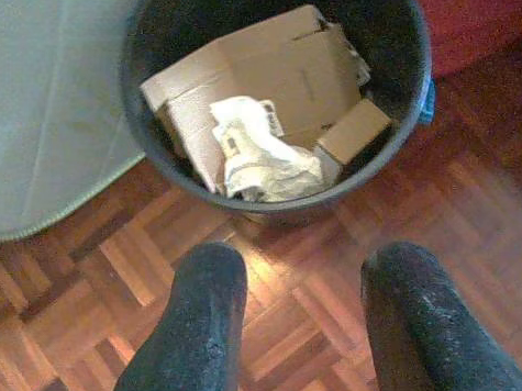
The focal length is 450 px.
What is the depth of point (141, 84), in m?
0.46
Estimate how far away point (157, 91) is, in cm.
47.4
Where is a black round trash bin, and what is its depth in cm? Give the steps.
Position in the image: (181, 14)
Opposite edges: (124, 101), (423, 101)
Size in pixels = 423 - 124 = 299 px
True size ≈ 29.4 cm
Distance from the camera = focal length · true size / size in pixels = 450 · 29.4 / 299 = 44.2 cm
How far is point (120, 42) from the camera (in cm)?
49.1
